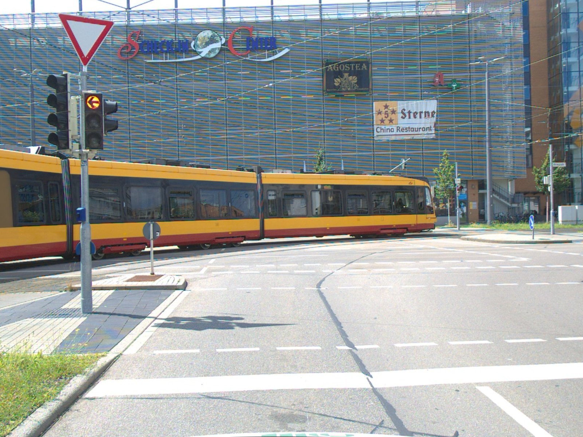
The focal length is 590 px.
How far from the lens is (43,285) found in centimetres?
1262

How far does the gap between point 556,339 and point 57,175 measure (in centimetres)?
1582

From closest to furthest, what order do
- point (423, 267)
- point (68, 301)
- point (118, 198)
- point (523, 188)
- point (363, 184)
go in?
point (68, 301), point (423, 267), point (118, 198), point (363, 184), point (523, 188)

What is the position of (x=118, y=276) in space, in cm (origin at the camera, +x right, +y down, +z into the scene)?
(-405, 129, 1367)

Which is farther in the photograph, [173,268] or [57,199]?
[57,199]

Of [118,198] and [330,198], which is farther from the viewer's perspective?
[330,198]

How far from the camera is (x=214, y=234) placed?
25.0m

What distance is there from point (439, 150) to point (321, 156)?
12.9 meters

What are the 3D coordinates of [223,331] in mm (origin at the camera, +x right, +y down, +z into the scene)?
(-884, 1389, 7592)

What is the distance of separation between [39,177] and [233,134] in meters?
47.6

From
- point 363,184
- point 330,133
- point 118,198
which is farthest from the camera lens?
point 330,133

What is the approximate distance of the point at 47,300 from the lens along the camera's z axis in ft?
33.8

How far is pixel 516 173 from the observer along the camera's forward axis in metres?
64.9

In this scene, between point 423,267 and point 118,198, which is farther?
point 118,198

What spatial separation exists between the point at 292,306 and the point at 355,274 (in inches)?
198

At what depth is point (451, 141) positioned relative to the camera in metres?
64.8

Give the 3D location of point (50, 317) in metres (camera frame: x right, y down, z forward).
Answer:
(-3.58, 1.39, 8.64)

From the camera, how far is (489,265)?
1621 cm

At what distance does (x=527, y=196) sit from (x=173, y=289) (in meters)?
66.9

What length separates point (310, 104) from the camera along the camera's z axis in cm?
6470

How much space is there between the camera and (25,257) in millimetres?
16965

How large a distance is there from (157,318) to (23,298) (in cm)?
352

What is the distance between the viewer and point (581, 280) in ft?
43.5
